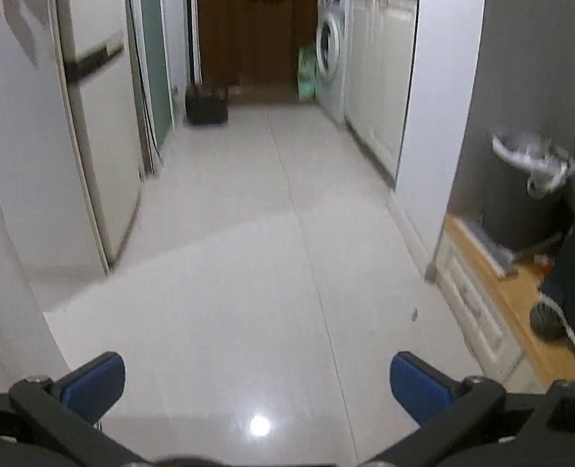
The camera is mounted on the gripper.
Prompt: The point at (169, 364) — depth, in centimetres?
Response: 101.5 centimetres.

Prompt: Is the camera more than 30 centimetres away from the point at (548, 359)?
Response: Yep.

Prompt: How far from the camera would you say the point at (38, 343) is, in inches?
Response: 23.0 inches.

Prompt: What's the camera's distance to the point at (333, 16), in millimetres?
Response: 2224 millimetres.

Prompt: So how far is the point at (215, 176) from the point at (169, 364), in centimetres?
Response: 107.4 centimetres.

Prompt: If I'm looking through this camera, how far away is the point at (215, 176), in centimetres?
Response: 189.8 centimetres.

